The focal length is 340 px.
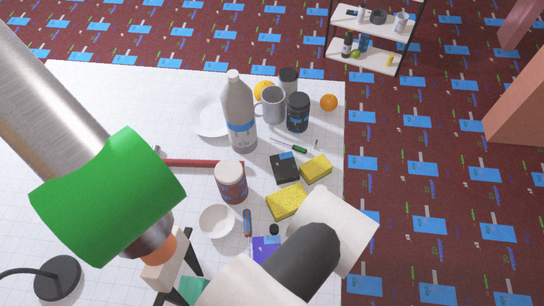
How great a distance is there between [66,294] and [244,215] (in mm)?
488

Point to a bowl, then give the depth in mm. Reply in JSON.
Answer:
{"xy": [216, 220], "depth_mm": 964}

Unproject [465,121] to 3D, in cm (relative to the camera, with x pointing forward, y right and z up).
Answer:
(211.6, 120.1, 19.4)

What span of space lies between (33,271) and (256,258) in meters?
0.52

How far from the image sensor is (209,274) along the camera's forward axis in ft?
2.92

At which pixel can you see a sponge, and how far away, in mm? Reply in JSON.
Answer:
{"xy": [286, 201], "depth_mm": 958}

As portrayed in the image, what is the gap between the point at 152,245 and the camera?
0.39 meters

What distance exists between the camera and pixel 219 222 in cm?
96.1

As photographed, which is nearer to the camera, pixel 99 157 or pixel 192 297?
pixel 99 157

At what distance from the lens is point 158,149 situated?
1077 mm

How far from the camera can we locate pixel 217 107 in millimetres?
1180

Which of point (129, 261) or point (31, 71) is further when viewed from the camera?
point (129, 261)

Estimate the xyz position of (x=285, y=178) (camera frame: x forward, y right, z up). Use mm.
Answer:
(1001, 38, -76)

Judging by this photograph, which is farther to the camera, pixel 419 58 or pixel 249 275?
pixel 419 58

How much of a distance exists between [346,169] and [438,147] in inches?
22.66

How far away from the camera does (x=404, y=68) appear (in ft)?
7.76

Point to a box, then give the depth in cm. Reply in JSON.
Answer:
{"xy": [284, 167], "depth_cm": 102.1}

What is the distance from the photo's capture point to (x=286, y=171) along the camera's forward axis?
101.4 cm

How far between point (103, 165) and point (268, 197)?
2.175ft

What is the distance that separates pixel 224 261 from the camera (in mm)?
907
